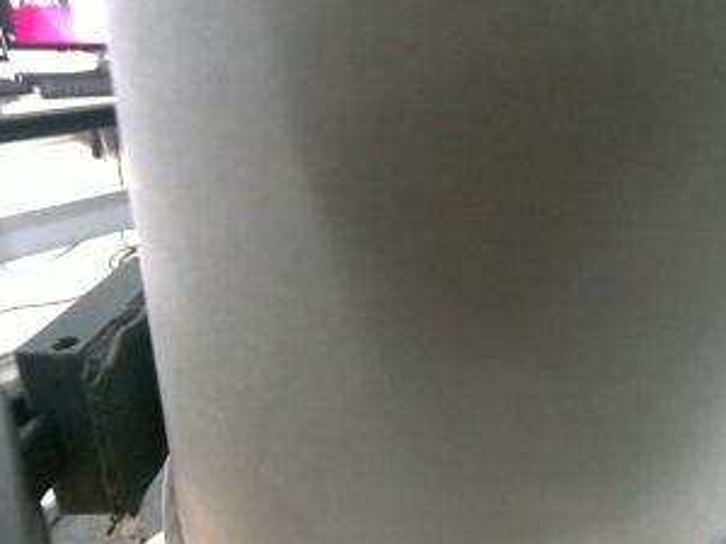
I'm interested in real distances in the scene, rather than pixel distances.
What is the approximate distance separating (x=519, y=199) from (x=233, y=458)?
4.4 cm

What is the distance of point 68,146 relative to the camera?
9.701ft

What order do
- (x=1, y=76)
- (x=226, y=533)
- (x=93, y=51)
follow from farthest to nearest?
(x=93, y=51), (x=1, y=76), (x=226, y=533)

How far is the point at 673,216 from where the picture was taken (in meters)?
0.043

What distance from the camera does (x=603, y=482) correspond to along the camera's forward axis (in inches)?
2.13

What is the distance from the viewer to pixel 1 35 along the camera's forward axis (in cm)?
132.1

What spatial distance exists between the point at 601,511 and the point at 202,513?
0.050m

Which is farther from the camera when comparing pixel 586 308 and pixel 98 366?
pixel 98 366

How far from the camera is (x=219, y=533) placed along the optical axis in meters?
0.069

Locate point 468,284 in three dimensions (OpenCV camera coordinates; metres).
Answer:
(0.009, 0.001, 0.046)

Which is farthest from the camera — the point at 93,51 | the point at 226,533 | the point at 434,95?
the point at 93,51

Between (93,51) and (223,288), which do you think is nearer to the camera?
(223,288)

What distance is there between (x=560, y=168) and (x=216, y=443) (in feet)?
0.160

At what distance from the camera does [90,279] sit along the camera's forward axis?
1.948m

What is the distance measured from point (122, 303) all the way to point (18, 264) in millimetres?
2277

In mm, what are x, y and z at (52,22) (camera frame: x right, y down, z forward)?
(-778, -626, 1365)

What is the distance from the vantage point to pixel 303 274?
4.9cm

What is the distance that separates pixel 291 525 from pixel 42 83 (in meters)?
1.495

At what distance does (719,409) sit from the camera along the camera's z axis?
0.169 ft

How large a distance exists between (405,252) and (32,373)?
52mm

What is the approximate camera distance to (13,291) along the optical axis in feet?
6.074

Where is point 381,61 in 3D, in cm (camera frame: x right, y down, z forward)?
(0.1, -1.6, 4.1)

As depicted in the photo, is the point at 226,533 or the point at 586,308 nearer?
the point at 586,308
